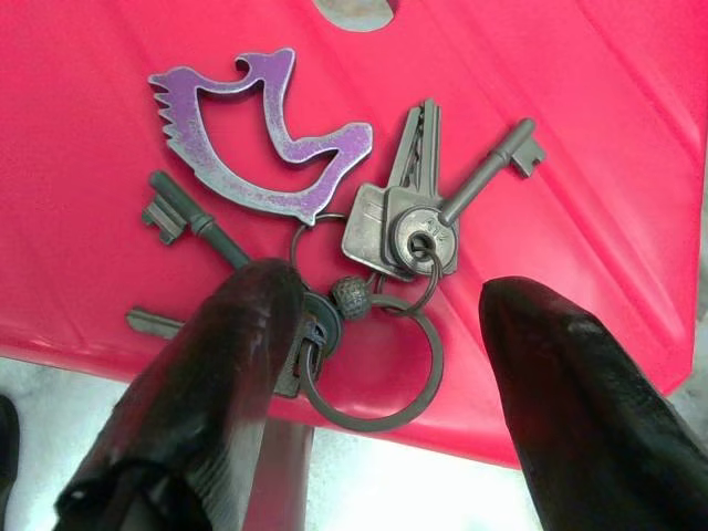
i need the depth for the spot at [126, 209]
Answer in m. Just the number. 0.118
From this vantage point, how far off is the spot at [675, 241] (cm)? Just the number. 13.6
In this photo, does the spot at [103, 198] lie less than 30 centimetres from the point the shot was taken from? yes
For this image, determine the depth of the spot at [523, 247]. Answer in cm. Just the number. 13.1
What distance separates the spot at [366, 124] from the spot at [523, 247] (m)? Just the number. 0.059
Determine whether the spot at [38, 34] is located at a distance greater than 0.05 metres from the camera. yes
